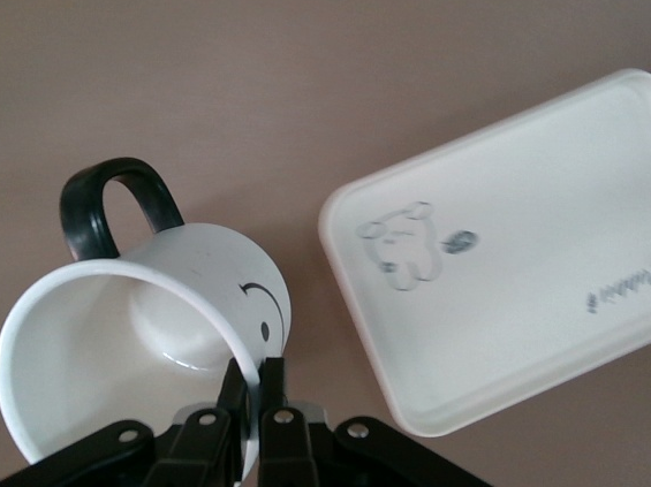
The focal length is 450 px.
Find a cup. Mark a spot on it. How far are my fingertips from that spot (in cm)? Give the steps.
Where the fingertips would meet: at (257, 384), depth: about 16.4 cm
Cup: at (129, 336), depth: about 20.6 cm
Forward = object depth - fingertip depth = 20.6 - 16.4 = 4.2 cm
Right of the fingertips: about -6.2 cm
Down from the fingertips: about -0.6 cm
Total distance = sqrt(forward^2 + right^2 + down^2) = sqrt(4.2^2 + (-6.2)^2 + (-0.6)^2) = 7.5 cm
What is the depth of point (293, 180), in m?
0.352
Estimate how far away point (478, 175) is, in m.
0.363
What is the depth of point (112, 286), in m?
0.192
